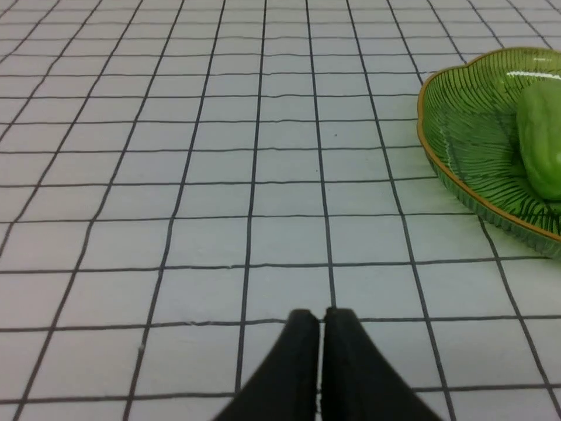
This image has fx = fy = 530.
Say the depth of the spot at pixel (508,117).
Answer: 40.4 centimetres
Say the depth of the spot at pixel (537,154).
Answer: 31.3 centimetres
Say the depth of the spot at pixel (138,345).
Answer: 26.2 centimetres
Say the depth of the spot at pixel (498,124).
Answer: 39.8 centimetres
